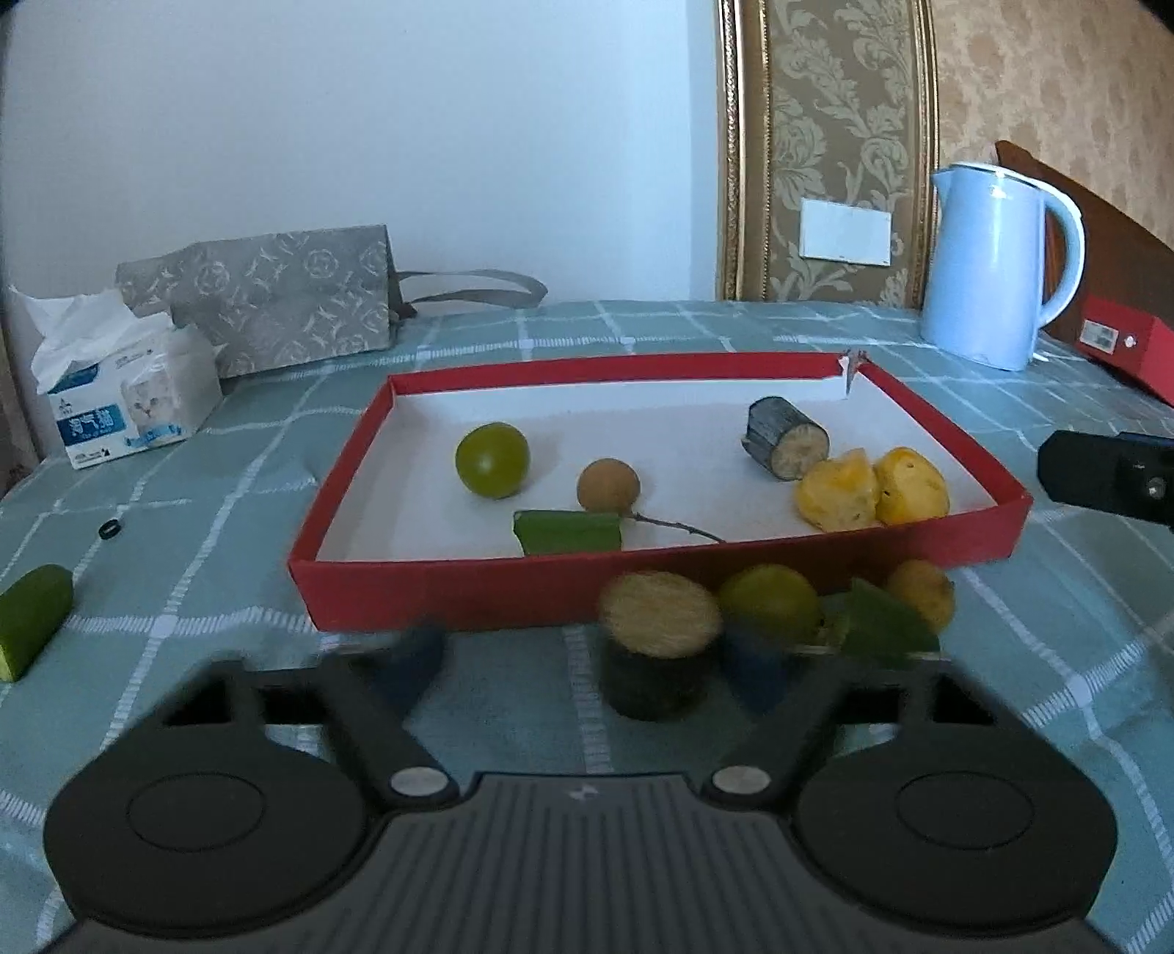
<question>Right or left: which direction should I push the pale blue kettle to close its gap with the photo's centre line?
[1] left
[2] right</question>
<answer>1</answer>
<question>Looking at a see-through print of this image from behind, is the green round fruit near (495, 452) to the left or right of the pale blue kettle?
[1] left
[2] right</question>
<answer>2</answer>
<question>To lose sight of the red-rimmed white tray near (393, 544) as quickly as possible by panning, which way should the camera go, right or left?
[1] right
[2] left</question>
<answer>1</answer>
<question>To centre the red-rimmed white tray near (393, 544) in view, should the wrist camera pan right or left?
[1] left
[2] right</question>
<answer>1</answer>
